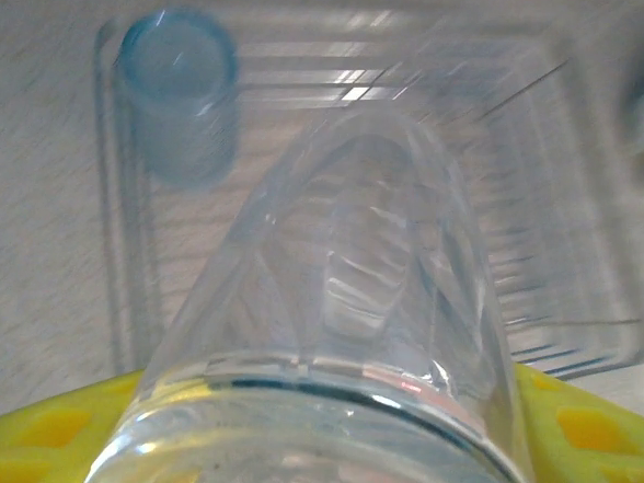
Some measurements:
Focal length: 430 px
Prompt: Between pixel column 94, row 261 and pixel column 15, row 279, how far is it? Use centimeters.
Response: Close to 6.1 centimeters.

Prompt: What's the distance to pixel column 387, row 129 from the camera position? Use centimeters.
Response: That's 45.5 centimeters.

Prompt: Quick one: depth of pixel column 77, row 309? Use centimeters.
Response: It's 34.8 centimeters away.

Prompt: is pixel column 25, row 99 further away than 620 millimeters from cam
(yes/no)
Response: no

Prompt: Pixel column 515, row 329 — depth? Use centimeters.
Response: Maybe 44.5 centimeters.

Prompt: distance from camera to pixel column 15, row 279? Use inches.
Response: Roughly 13.4 inches from the viewpoint.

